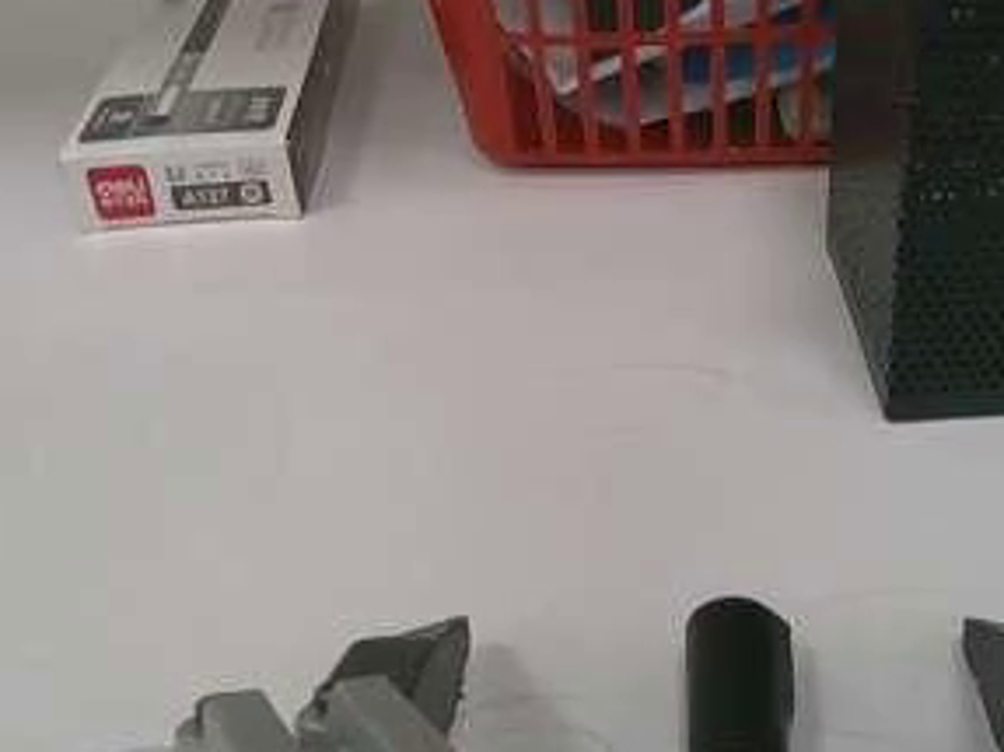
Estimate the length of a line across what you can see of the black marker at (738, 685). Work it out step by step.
Physical span ≈ 1.6 cm
Edge pixels: (687, 685), (795, 685)
Span in the image = 795 - 687 = 108 px
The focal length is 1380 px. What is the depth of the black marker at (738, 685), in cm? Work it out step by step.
Distance = focal length × physical span / span in the image = 1380 × 1.6 / 108 = 20.4 cm
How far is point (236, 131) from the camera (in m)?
0.344
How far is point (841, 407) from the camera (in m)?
0.280
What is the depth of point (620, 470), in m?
0.267
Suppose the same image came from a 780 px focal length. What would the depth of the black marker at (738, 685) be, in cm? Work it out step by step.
Distance = focal length × physical span / span in the image = 780 × 1.6 / 108 = 11.6 cm
